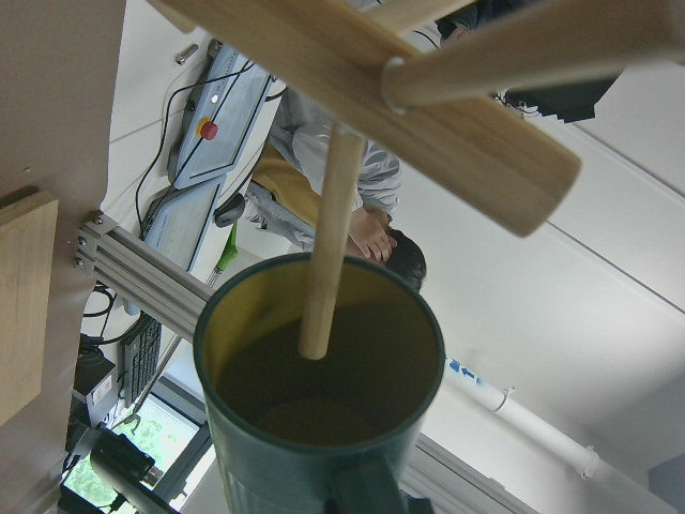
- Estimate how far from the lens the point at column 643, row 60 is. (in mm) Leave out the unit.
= 61
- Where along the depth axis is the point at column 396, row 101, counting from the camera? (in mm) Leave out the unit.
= 112
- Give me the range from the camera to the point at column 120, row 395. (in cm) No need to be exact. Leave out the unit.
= 134
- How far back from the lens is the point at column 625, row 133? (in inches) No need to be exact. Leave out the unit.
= 81
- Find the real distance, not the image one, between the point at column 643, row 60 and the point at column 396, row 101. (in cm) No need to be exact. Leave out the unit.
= 6
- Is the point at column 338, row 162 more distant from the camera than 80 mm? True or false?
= true
